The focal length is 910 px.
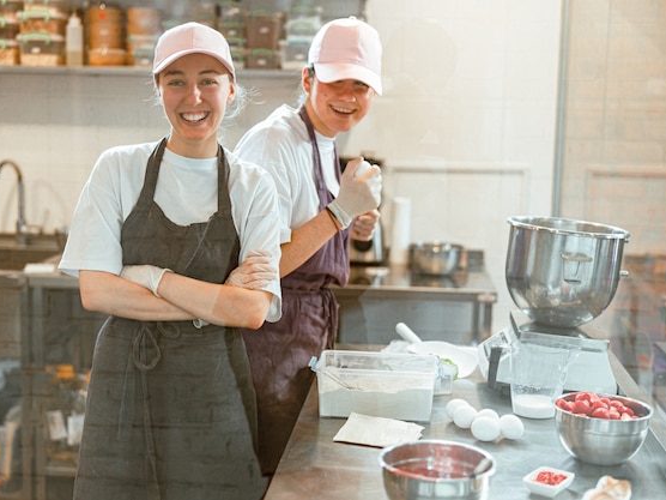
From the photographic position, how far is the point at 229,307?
180 cm

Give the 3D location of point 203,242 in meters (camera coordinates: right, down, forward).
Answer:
(-0.26, -0.01, 1.79)

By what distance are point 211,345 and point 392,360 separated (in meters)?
0.37

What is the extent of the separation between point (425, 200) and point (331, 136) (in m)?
0.67

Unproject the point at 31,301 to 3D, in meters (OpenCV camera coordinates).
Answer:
(-0.72, 0.12, 2.19)

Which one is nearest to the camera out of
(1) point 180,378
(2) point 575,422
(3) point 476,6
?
(2) point 575,422

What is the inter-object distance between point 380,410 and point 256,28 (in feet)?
2.80

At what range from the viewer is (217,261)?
1.79 m

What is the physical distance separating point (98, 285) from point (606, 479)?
3.28 ft

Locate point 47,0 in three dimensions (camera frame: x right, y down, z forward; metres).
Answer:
(-0.64, -0.56, 2.04)

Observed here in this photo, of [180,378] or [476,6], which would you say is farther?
[476,6]

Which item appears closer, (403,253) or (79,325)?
(79,325)

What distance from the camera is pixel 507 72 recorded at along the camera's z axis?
2366 millimetres

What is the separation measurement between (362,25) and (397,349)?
750mm

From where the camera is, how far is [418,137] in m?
2.40

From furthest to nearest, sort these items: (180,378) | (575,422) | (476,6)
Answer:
1. (476,6)
2. (180,378)
3. (575,422)

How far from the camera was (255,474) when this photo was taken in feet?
6.42

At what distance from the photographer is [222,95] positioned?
1759 mm

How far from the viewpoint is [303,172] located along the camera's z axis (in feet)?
6.14

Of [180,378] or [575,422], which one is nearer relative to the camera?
[575,422]

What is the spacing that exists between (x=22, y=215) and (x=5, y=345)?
322 millimetres

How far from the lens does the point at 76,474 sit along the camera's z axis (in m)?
2.01

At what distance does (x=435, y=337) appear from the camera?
2354 mm
